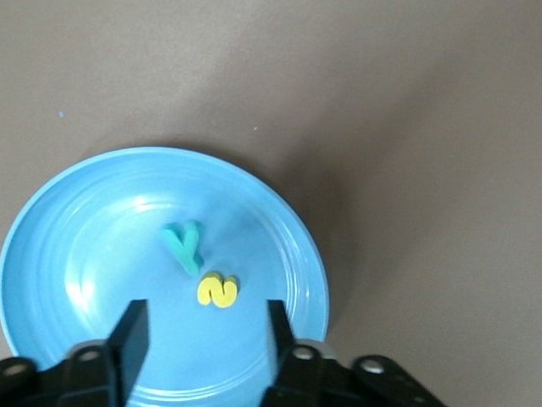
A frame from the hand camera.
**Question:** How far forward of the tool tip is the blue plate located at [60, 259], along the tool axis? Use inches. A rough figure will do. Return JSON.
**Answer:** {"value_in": 3}

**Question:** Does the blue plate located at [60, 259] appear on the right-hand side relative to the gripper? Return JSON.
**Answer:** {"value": false}

